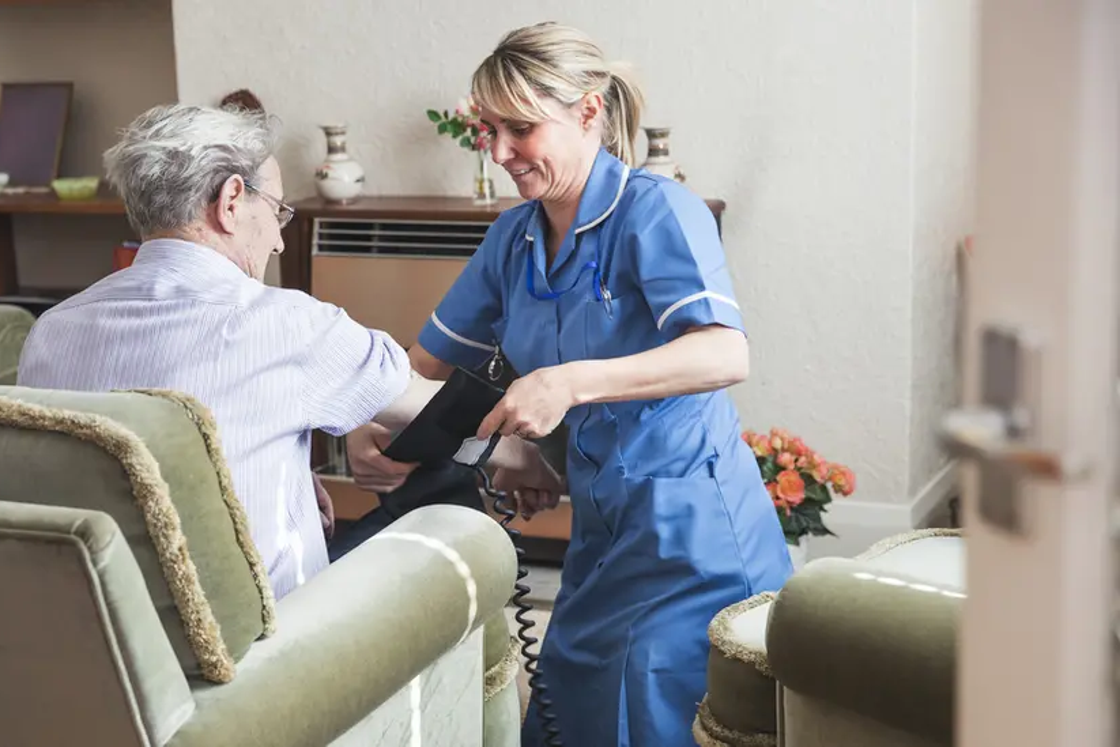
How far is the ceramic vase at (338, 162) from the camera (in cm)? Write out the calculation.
Endpoints: (345, 126), (337, 203)
Real size ≈ 20.6 cm
Apparent size = √((345 − 337)² + (203 − 126)²) = 77 px
Focal length ≈ 1490 px
Depth = focal length × real size / apparent size = 1490 × 20.6 / 77 = 398.6 cm
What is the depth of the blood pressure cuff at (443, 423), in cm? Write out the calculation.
Endpoints: (488, 379), (411, 464)
Real size ≈ 16.3 cm
Apparent size = √((488 − 411)² + (464 − 379)²) = 115 px
Depth = focal length × real size / apparent size = 1490 × 16.3 / 115 = 211.2 cm
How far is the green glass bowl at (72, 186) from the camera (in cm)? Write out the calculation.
Endpoints: (51, 187), (99, 185)
Real size ≈ 14.8 cm
Apparent size = √((99 − 51)² + (187 − 185)²) = 48 px
Depth = focal length × real size / apparent size = 1490 × 14.8 / 48 = 459.4 cm
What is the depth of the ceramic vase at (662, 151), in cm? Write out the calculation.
Endpoints: (664, 126), (681, 182)
Real size ≈ 14.1 cm
Apparent size = √((681 − 664)² + (182 − 126)²) = 59 px
Depth = focal length × real size / apparent size = 1490 × 14.1 / 59 = 356.1 cm
